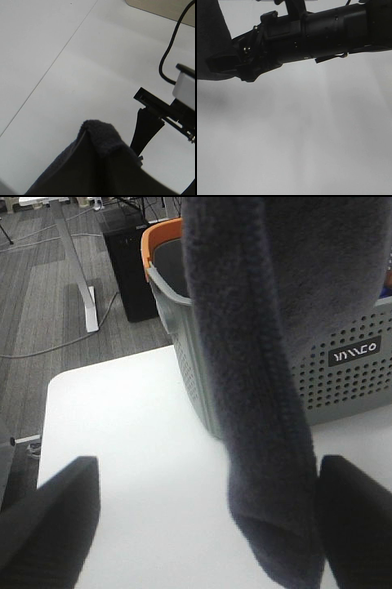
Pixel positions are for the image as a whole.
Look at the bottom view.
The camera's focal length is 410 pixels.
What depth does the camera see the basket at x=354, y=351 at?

Estimated at 16.9 in.

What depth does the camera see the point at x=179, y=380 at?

Estimated at 23.8 in.

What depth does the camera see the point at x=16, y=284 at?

Estimated at 103.0 in.

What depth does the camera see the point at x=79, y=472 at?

Estimated at 4.1 in.

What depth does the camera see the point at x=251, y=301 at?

Estimated at 3.5 in.

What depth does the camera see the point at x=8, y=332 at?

Estimated at 84.1 in.

